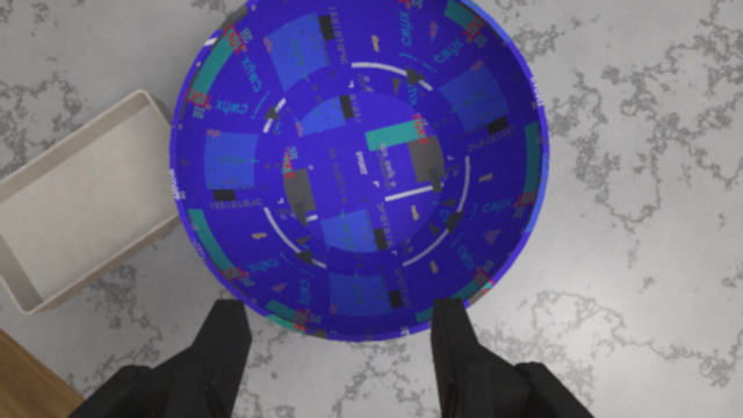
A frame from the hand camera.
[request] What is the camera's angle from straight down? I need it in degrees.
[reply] 3
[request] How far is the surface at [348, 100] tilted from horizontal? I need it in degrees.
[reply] 0
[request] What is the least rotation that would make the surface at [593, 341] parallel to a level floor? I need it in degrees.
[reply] 0
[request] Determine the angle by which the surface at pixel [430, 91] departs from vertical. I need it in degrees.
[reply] 34
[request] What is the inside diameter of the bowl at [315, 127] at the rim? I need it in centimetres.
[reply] 15.2
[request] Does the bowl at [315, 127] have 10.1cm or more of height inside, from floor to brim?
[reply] No.
